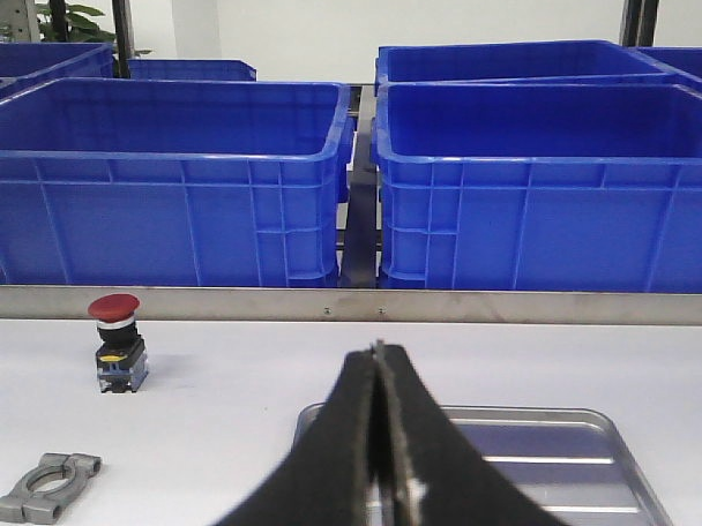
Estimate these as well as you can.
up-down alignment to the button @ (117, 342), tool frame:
down 17.3 cm
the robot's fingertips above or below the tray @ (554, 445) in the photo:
above
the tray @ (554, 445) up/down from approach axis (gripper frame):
down 21.3 cm
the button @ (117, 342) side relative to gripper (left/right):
left
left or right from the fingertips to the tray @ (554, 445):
right
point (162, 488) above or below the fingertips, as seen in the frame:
below
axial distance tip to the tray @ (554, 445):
23.4 cm
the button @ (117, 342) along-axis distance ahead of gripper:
30.6 cm
